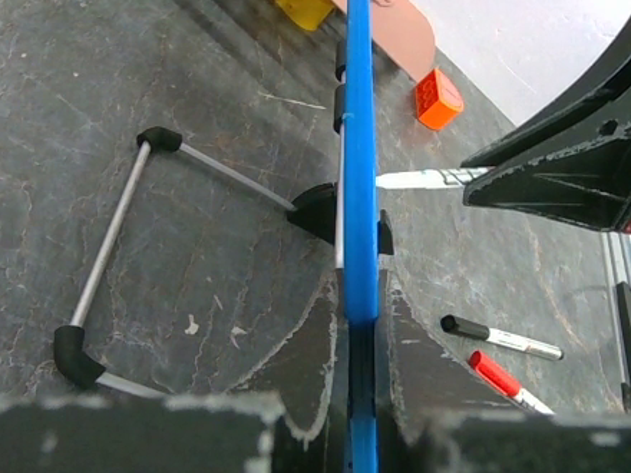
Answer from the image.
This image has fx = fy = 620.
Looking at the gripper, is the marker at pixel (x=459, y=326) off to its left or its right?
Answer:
The answer is right.
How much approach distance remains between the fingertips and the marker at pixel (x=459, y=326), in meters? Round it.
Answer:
The marker at pixel (x=459, y=326): 0.13 meters.
